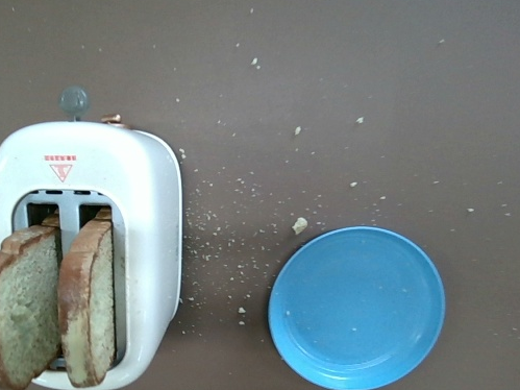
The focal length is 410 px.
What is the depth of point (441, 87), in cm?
42.8
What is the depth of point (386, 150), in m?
0.44
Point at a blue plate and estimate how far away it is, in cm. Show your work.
Position in the image: (356, 305)
Opposite edges: (269, 308), (444, 308)
Size in the image = 444 - 269 = 175 px
Physical size ≈ 19.8 cm
Distance from the camera = focal length × physical size / size in the image = 410 × 19.8 / 175 = 46.4 cm
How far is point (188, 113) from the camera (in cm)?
44.2
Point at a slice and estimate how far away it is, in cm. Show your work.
Position in the image: (11, 313)
Opposite edges: (11, 389), (15, 233)
Size in the image = √((15 - 11)² + (389 - 233)²) = 156 px
Physical size ≈ 10.7 cm
Distance from the camera = focal length × physical size / size in the image = 410 × 10.7 / 156 = 28.1 cm
